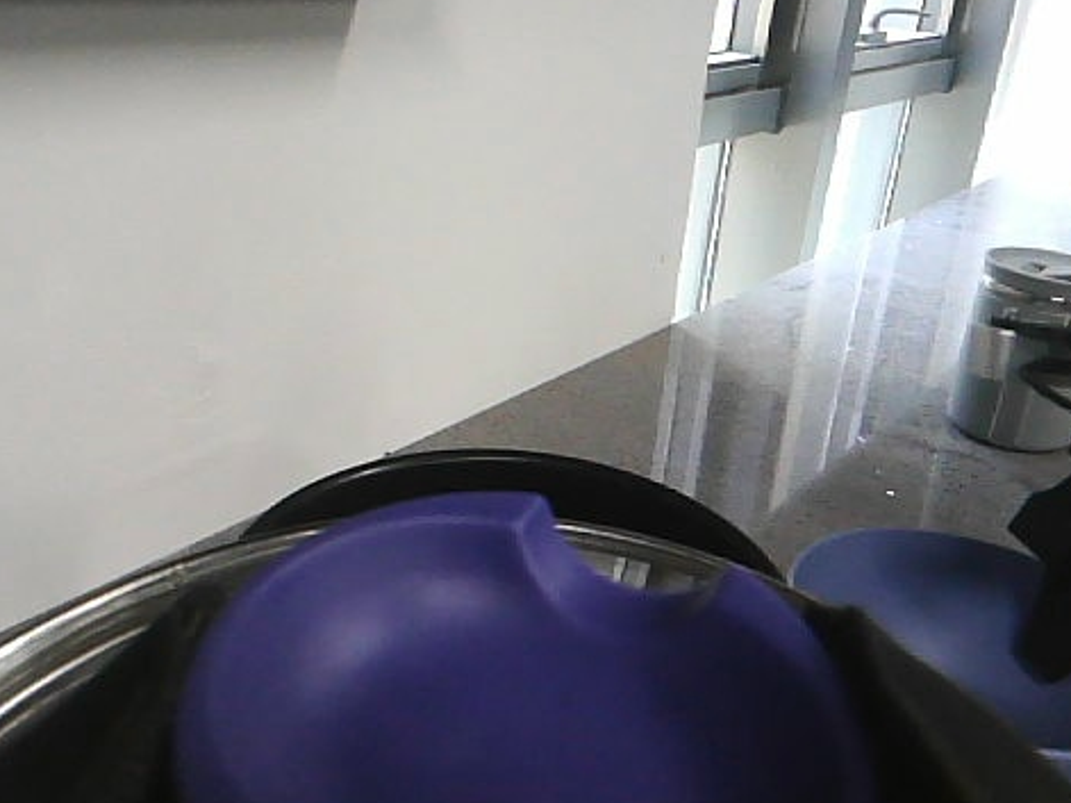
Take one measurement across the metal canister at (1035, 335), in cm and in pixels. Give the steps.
Actual size ≈ 14.2 cm
Endpoints: (1008, 446), (1055, 254)
Size in the image = √((1055 − 1008)² + (446 − 254)²) = 198 px
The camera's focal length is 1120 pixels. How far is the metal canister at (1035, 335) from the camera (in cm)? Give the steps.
Depth = focal length × actual size / size in the image = 1120 × 14.2 / 198 = 80.3 cm
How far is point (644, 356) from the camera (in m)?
0.867
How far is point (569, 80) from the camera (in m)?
0.722
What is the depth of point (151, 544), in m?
0.556
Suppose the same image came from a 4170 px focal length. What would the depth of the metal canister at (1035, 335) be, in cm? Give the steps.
Depth = focal length × actual size / size in the image = 4170 × 14.2 / 198 = 299.1 cm
